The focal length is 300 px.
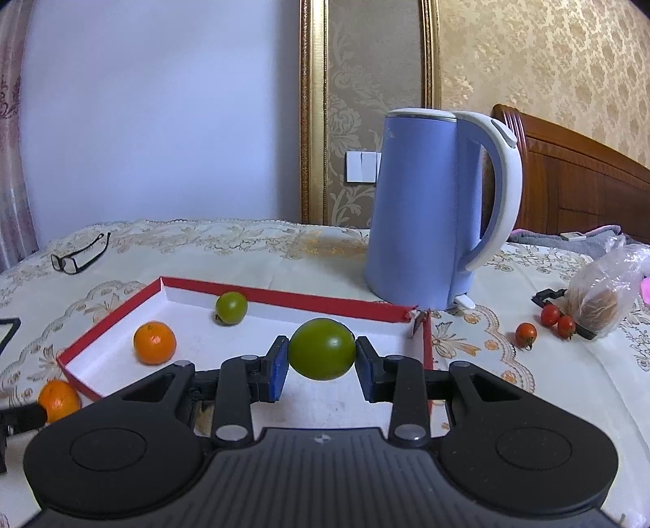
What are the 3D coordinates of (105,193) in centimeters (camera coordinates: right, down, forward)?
(-80.8, -28.9, 90.6)

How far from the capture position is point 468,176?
288mm

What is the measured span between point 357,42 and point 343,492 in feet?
3.097

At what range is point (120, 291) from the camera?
38.0 centimetres

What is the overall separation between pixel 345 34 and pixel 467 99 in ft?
1.436

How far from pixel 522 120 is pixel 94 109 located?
5.000 ft

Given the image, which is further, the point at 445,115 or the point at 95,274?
the point at 95,274

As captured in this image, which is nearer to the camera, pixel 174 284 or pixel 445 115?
pixel 445 115

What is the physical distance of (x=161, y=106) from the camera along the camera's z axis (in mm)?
802

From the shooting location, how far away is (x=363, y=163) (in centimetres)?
82.4

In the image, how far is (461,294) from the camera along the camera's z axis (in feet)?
1.119

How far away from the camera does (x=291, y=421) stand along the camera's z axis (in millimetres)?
211

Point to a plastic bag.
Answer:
(605, 293)

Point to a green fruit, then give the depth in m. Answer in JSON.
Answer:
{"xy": [322, 349], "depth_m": 0.129}

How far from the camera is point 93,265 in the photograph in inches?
18.16

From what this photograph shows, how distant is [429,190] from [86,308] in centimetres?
46.9

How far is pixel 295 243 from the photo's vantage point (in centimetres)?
54.6

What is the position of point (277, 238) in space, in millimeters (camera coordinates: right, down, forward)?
(-82, -60, 565)

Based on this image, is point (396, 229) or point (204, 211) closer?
point (396, 229)

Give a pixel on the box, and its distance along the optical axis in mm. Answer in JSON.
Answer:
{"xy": [284, 295], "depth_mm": 322}
